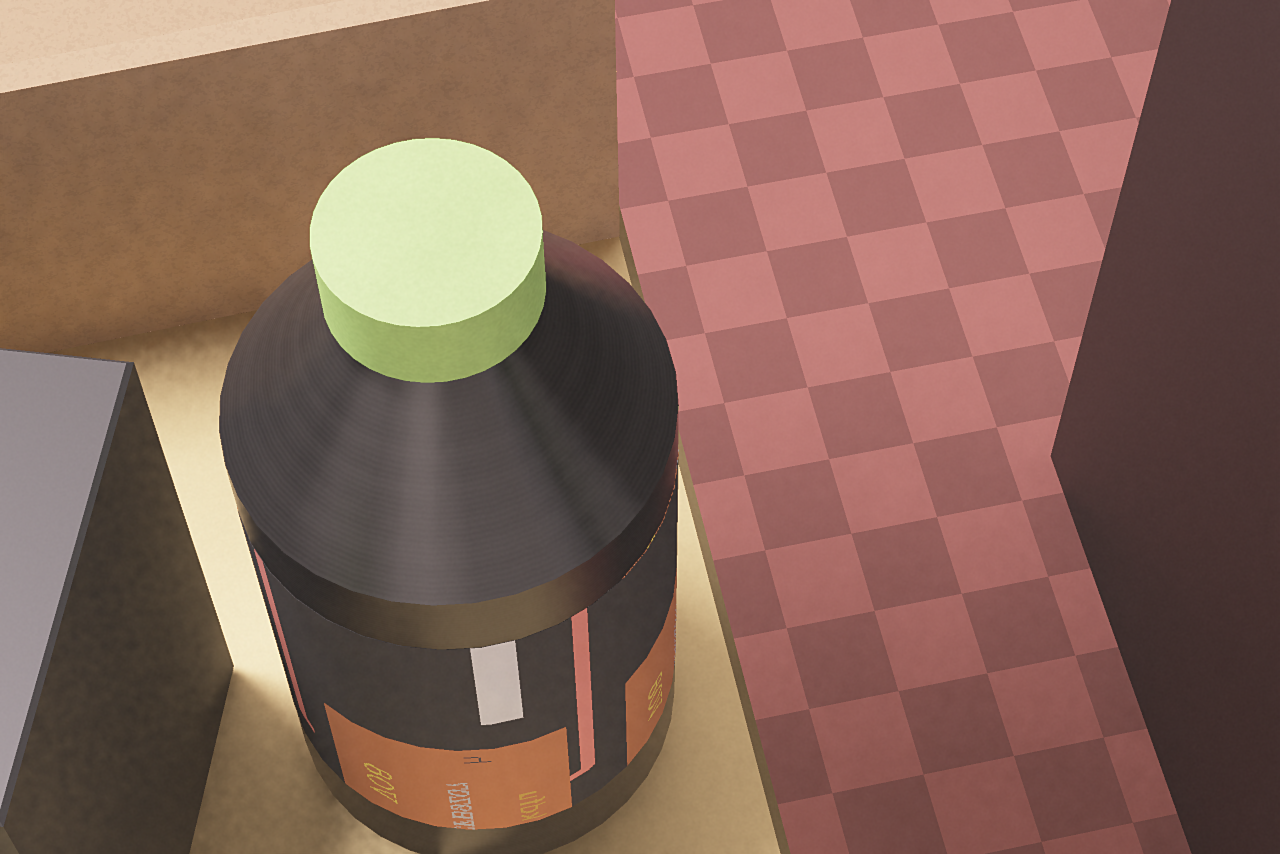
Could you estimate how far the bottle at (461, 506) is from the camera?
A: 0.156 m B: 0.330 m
B

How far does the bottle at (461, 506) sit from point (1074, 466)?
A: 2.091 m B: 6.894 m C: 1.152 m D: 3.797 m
C

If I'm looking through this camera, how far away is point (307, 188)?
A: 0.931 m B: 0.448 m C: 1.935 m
B

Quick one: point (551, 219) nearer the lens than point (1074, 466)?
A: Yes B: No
A

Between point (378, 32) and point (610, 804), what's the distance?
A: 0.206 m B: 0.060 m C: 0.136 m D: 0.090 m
C

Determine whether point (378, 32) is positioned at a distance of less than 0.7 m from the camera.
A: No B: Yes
B

